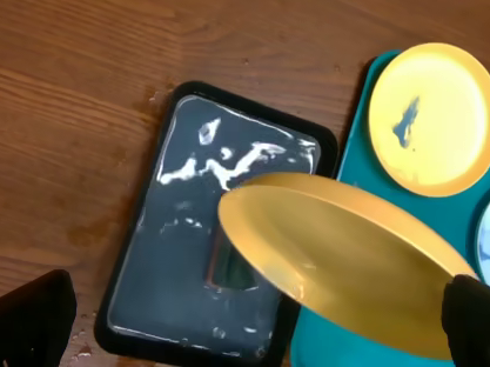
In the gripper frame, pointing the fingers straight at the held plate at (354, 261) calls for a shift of 6.7 centimeters to the right and 11.2 centimeters down.
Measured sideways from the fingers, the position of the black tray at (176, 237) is 8.7 centimeters to the left.
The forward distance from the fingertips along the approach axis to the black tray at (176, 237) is 25.1 centimeters.
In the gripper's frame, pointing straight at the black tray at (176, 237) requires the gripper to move down.
